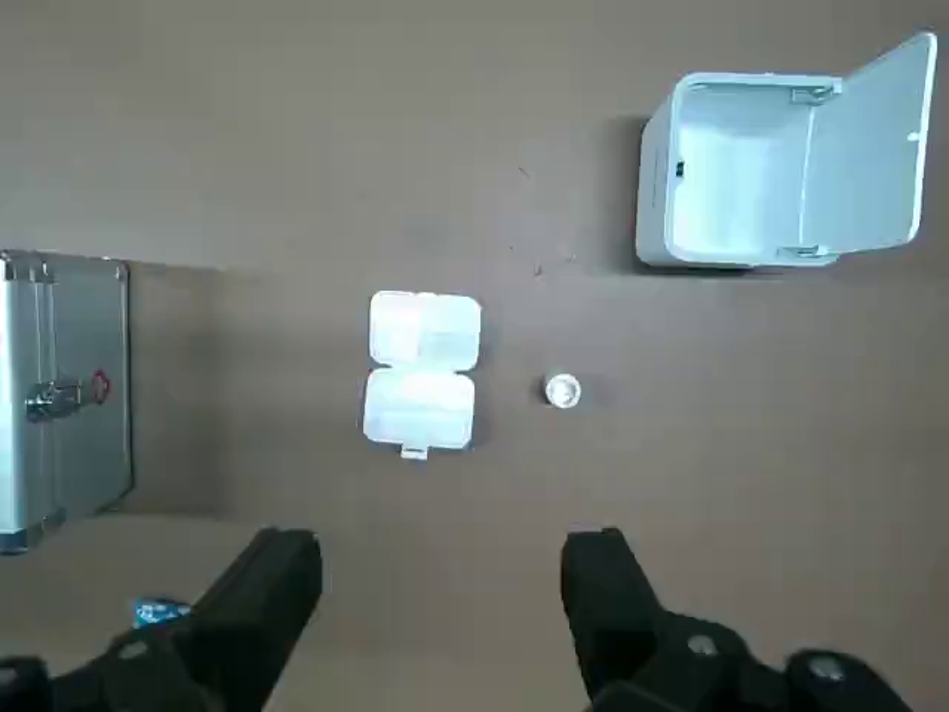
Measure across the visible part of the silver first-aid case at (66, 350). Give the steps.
Physical size ≈ 23.7 cm
Edges: (66, 255), (66, 521)
Apparent size = 521 - 255 = 266 px
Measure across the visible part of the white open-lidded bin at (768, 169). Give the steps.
Physical size ≈ 15.3 cm
Edges: (786, 76), (786, 264)
Apparent size = 264 - 76 = 188 px
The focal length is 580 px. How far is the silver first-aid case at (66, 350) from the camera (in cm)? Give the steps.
Depth = focal length · physical size / apparent size = 580 · 23.7 / 266 = 51.7 cm
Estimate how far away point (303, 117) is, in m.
0.568
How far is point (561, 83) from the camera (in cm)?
56.2
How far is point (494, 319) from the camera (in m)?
0.590
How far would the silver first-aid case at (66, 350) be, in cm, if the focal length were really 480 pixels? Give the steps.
Depth = focal length · physical size / apparent size = 480 · 23.7 / 266 = 42.8 cm
